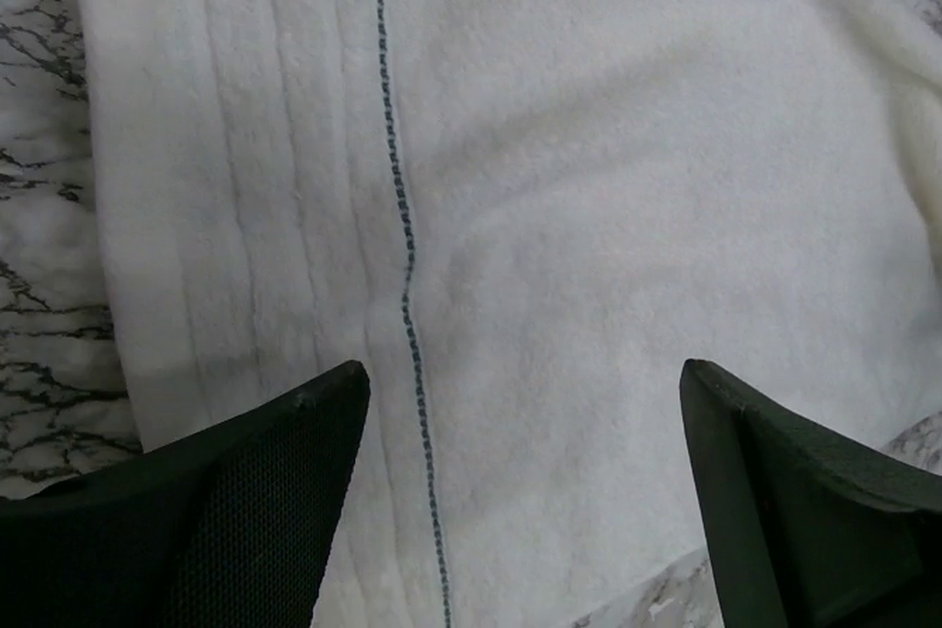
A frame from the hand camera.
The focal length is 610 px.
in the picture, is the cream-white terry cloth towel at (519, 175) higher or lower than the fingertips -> Higher.
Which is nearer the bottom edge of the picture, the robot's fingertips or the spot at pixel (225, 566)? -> The spot at pixel (225, 566).
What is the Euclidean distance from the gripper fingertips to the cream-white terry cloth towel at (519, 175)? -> Approx. 7.6 cm.
